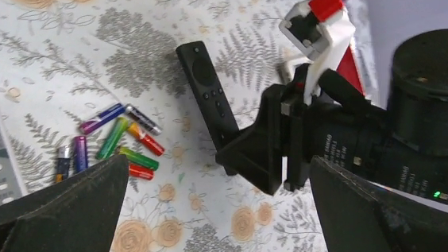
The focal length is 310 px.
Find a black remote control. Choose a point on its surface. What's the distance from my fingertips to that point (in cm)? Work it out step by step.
Where the fingertips would meet: pixel (218, 163), depth ≈ 14.9 cm
Black remote control: pixel (193, 55), depth ≈ 32.5 cm
Forward = object depth - fingertip depth = 32.5 - 14.9 = 17.6 cm
Right of the fingertips ≈ -2.8 cm
Down from the fingertips ≈ -9.2 cm
Total distance = √(forward² + right² + down²) = √(17.6² + (-2.8)² + (-9.2)²) = 20.1 cm
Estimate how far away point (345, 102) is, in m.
0.24
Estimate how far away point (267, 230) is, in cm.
40.8
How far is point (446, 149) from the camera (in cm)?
18.3
